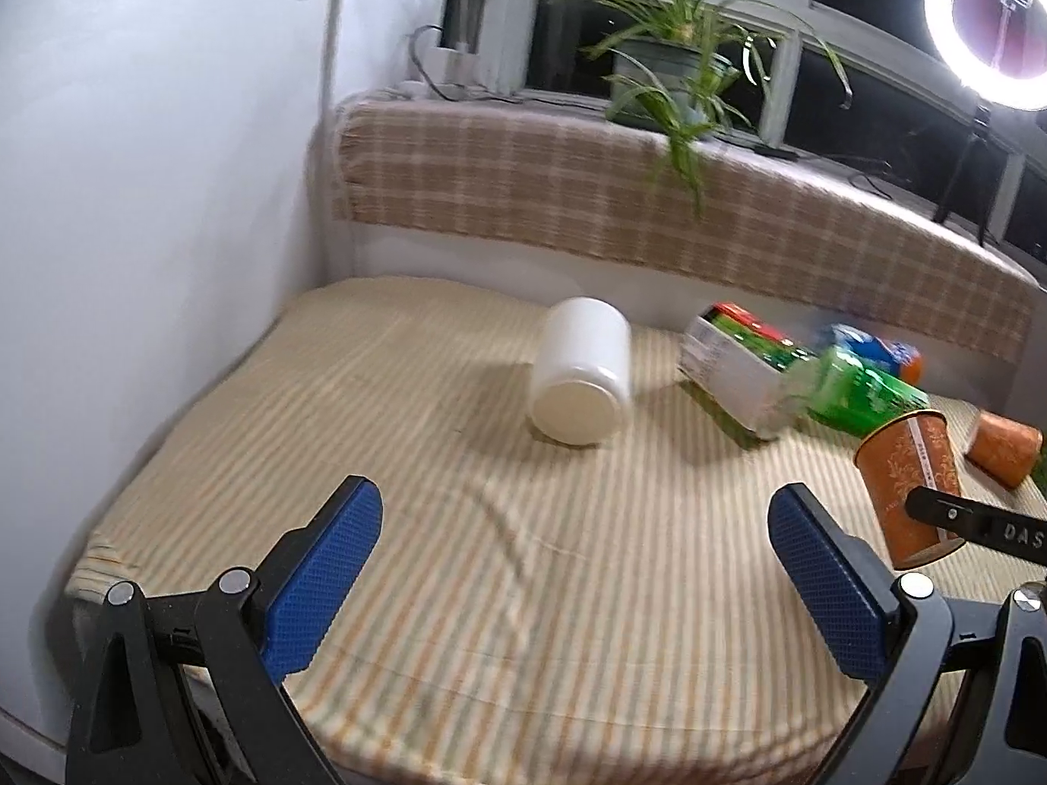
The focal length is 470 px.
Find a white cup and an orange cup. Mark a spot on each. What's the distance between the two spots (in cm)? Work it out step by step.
White cup: at (579, 400), depth ≈ 31.2 cm
Orange cup: at (909, 452), depth ≈ 21.2 cm
Offset across the image ≈ 19.1 cm
Depth offset = 31.2 − 21.2 = 10.0 cm
Distance = √(offset across the image² + depth offset²) = √(19.1² + 10.0²) = 21.6 cm
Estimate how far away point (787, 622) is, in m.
0.221
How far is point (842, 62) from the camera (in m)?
0.942
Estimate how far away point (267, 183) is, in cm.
38.1
